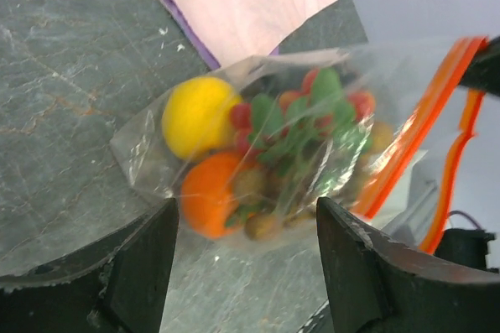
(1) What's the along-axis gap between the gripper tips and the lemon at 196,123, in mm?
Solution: Approx. 120 mm.
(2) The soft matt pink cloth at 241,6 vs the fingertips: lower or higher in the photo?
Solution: The soft matt pink cloth at 241,6 is higher in the photo.
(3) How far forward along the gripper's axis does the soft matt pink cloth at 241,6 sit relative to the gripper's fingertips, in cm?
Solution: 36.0 cm or so.
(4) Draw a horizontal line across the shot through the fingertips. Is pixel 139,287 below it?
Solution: Yes.
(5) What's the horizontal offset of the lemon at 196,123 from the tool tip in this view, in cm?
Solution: About 4.2 cm to the left, I think.
